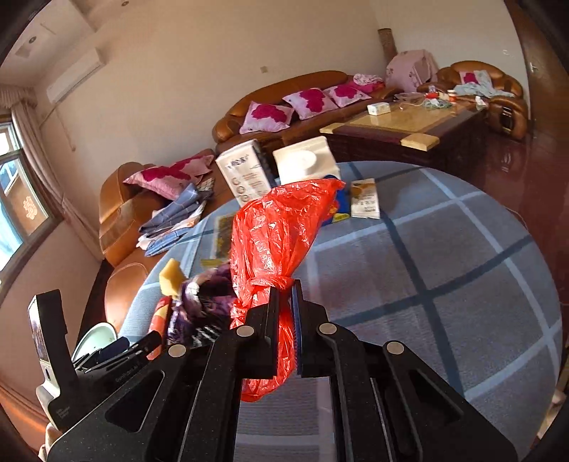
- What distance separates the spot at (314, 133) from the camera, in centimeters?
- 179.8 centimetres
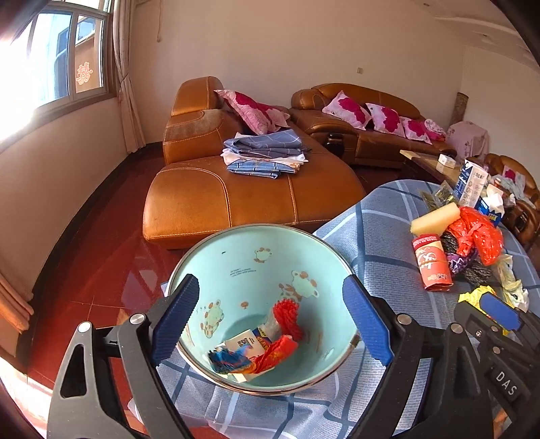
- What distance separates the spot at (214, 107) from the camera, in centimeters?
- 113.1 centimetres
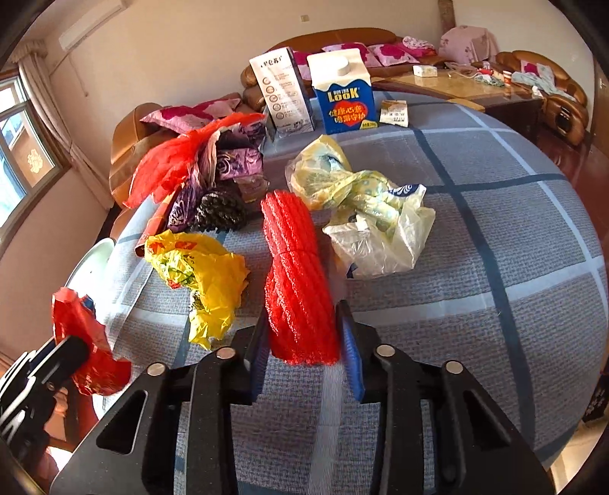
- What distance separates the spot at (419, 299) from the camera, in centimeters?
- 12.0 centimetres
